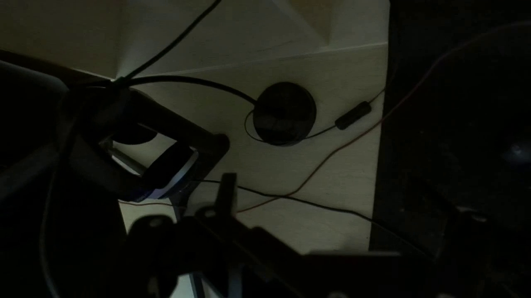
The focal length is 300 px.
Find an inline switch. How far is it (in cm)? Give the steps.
Position in the image: (352, 115)
Opposite edges: (336, 127), (370, 104)
Size in pixels = √((370 − 336)² + (127 − 104)²) = 41 px
Real size ≈ 6.2 cm
Distance from the camera = focal length × real size ÷ size in pixels = 300 × 6.2 ÷ 41 = 45.4 cm
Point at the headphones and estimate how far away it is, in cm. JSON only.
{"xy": [171, 165], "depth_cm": 47.0}
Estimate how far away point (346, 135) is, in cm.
50.2
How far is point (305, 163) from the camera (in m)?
0.534
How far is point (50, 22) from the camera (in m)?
0.672
